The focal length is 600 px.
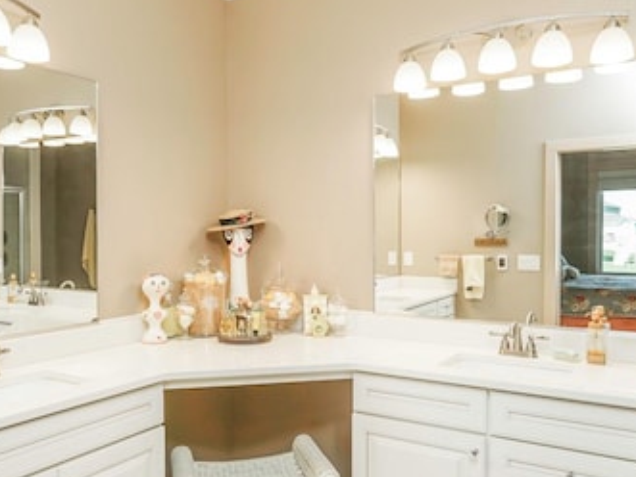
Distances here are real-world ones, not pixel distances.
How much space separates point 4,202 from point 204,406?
1.40 m

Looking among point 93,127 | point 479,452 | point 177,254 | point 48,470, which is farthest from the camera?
point 177,254

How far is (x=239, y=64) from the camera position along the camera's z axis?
10.3 ft

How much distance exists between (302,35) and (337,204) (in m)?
0.86

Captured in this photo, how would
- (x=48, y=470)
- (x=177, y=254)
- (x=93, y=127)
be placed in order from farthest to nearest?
(x=177, y=254), (x=93, y=127), (x=48, y=470)

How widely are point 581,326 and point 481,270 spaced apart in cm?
43

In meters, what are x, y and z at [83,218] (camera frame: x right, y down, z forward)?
(-0.96, -0.08, 2.40)

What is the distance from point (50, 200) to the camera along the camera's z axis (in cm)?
230

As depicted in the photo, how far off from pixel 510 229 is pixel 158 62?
1742 mm

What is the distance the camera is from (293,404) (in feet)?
9.70

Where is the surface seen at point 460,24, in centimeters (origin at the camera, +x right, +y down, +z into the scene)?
(60, -91, 255)

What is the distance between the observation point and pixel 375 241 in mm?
2766

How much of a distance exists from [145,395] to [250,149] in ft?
4.94

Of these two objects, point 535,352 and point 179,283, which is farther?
point 179,283

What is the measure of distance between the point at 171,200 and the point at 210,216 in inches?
11.6

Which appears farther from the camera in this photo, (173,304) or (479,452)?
(173,304)

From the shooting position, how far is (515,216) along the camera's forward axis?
2.48 m

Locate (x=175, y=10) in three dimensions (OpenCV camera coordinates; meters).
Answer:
(-0.69, -1.09, 2.84)

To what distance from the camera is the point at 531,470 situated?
76.0 inches

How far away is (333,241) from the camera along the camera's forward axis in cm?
288

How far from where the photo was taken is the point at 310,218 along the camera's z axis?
294cm

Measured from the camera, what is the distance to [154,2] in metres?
2.72

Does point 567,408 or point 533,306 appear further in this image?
point 533,306
